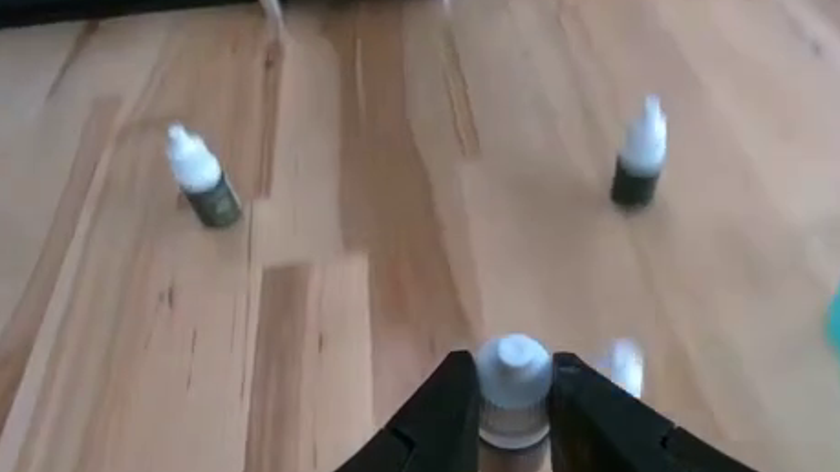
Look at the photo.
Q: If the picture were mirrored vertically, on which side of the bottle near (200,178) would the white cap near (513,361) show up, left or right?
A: Right
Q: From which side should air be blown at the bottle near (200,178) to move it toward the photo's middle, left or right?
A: Left
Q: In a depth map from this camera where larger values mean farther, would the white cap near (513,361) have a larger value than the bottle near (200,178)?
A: No
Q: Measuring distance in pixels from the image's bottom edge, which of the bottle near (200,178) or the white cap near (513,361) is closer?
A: The white cap
